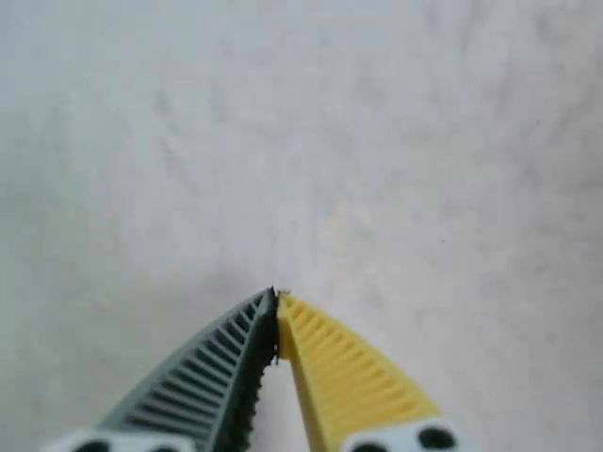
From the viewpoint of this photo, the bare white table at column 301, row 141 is 16.0 cm away.
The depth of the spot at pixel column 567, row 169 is 15.3 cm.
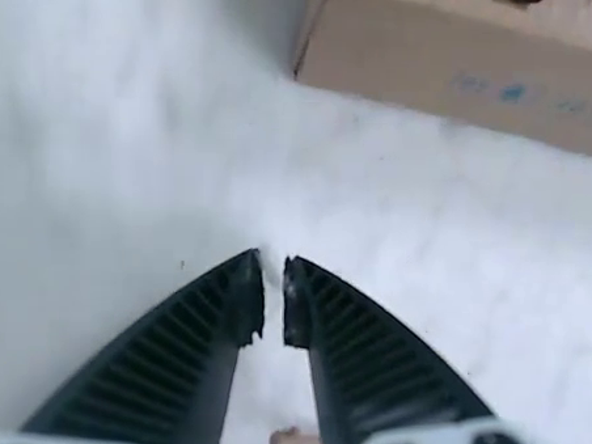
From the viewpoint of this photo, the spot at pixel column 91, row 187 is 15.5 cm away.
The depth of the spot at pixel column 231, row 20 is 16.6 cm.
